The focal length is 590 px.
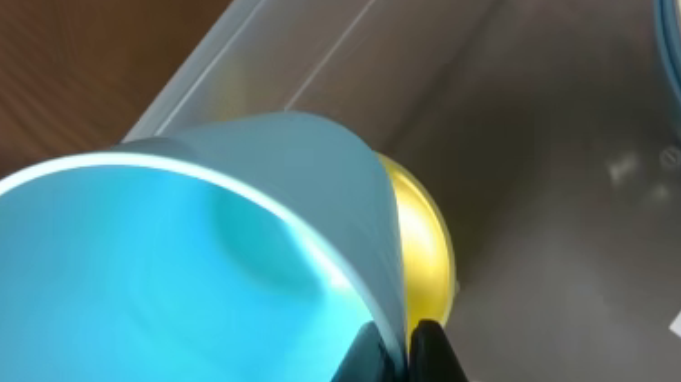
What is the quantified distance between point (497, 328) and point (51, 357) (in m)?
0.182

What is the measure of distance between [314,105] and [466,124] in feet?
0.241

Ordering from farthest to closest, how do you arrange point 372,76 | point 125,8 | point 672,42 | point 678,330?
point 125,8 > point 372,76 > point 678,330 > point 672,42

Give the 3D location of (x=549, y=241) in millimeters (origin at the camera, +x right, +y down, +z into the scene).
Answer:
(91, 22, 248)

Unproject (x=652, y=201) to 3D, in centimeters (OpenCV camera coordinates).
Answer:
(13.3, 0.5, 23.8)

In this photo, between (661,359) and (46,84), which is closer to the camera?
(661,359)

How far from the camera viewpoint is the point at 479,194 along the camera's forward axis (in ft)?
0.849

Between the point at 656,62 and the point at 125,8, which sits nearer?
the point at 656,62

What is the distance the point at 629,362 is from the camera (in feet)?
0.771

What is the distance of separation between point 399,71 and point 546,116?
0.233ft

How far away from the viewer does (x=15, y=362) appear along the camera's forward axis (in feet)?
0.371

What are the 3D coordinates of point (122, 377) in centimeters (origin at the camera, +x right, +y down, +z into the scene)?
(-4.4, 3.8, 12.8)

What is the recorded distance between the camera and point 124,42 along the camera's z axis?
1.038 feet

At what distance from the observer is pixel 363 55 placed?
281 mm

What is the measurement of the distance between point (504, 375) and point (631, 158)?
108mm

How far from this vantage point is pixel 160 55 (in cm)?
31.0

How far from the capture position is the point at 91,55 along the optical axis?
32.1cm

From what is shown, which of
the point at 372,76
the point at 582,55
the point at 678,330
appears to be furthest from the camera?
the point at 372,76

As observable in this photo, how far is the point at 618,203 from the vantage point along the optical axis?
24.2 centimetres

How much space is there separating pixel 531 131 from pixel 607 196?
43 millimetres

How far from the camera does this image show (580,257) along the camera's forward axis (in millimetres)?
244

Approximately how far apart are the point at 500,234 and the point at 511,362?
0.054 meters
